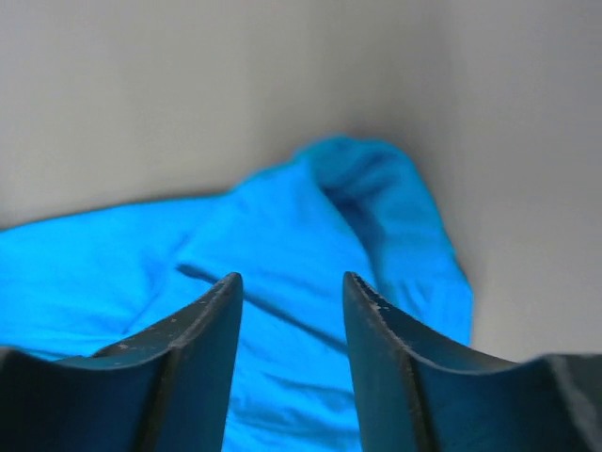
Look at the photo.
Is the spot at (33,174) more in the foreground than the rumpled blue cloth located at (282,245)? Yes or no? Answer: No
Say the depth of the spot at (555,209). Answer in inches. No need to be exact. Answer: 7 in
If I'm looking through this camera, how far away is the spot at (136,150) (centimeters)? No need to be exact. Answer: 25 cm
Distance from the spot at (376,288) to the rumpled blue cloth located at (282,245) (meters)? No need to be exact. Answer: 0.06 m
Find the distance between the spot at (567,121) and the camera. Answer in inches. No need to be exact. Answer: 6 in
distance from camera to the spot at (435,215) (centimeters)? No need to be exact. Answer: 18 cm
